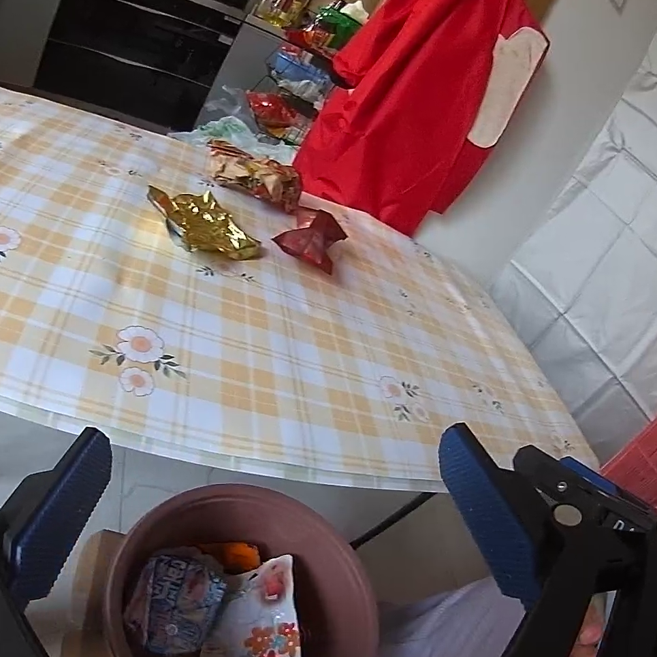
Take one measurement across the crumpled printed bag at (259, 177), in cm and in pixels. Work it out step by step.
Physical span ~ 15.6 cm
Endpoints: (208, 156), (300, 194)
Span in the image = sqrt((300 - 208)**2 + (194 - 156)**2) = 100 px
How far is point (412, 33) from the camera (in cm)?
61.3
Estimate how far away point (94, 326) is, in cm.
31.2
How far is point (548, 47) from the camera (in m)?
0.557
